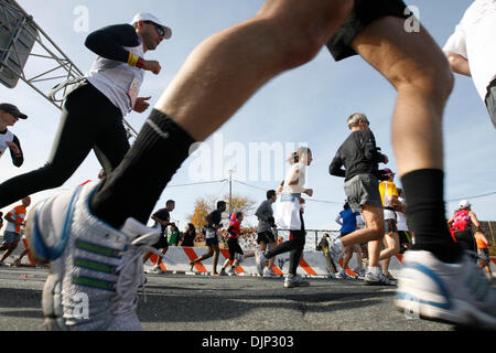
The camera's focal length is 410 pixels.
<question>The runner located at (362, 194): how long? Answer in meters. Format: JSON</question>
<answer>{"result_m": 1.60}</answer>
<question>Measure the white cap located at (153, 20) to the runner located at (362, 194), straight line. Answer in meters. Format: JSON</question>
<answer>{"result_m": 2.24}</answer>
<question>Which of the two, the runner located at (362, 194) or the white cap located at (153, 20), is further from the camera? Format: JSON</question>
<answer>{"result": "runner"}</answer>
